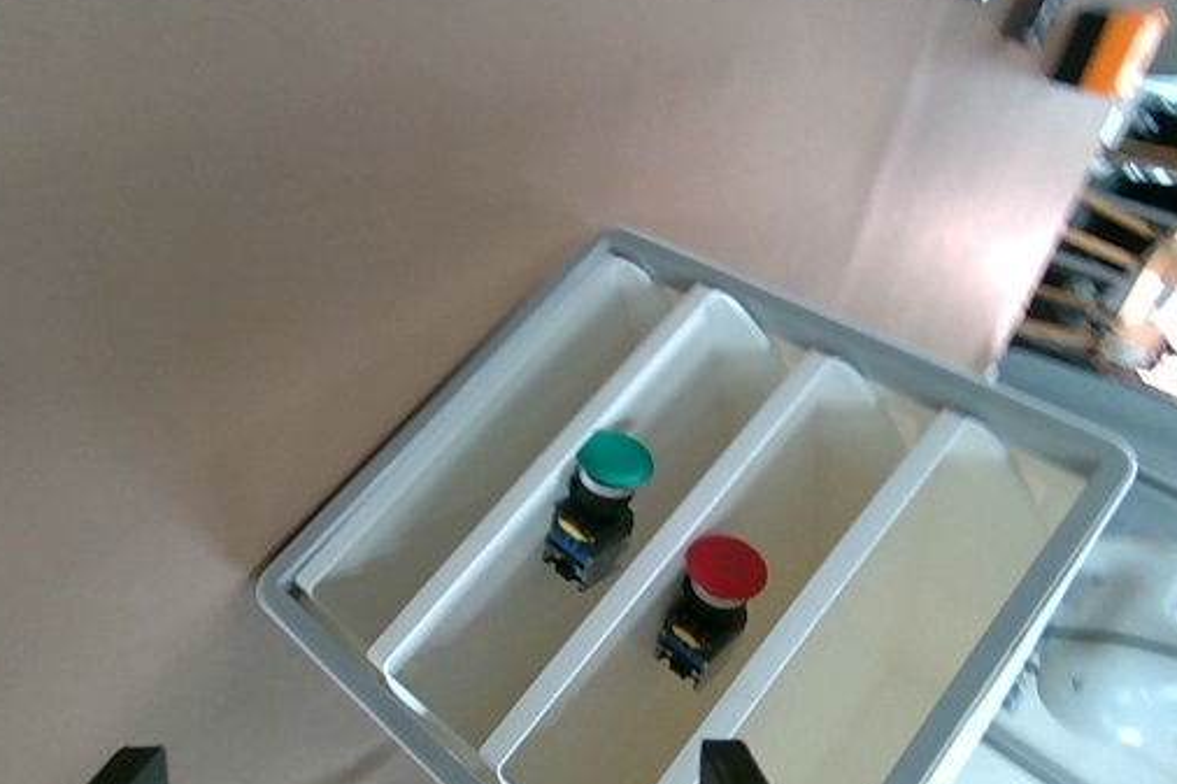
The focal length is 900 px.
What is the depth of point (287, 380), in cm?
41.1
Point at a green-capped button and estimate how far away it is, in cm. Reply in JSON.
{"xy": [615, 459], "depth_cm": 43.8}
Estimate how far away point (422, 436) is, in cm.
46.8
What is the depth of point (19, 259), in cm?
30.2
